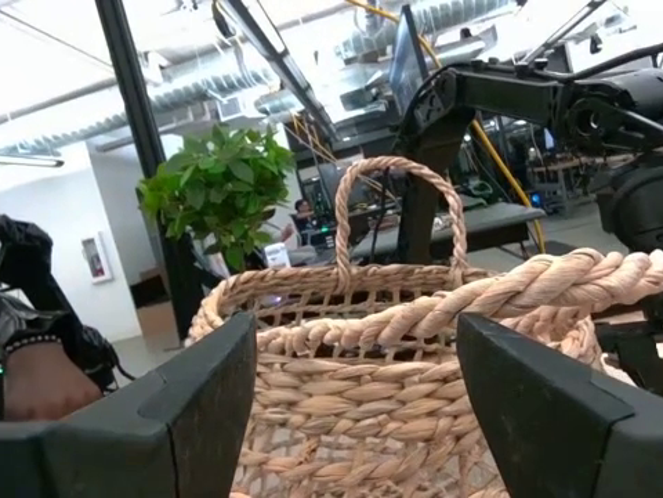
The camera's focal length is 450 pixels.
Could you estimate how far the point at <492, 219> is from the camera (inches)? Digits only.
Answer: 43.2
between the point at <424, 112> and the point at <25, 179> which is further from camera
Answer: point at <25, 179>
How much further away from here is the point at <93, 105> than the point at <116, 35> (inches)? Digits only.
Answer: 163.6
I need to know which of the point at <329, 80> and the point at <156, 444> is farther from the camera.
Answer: point at <329, 80>
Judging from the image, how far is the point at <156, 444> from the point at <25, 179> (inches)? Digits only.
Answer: 240.0
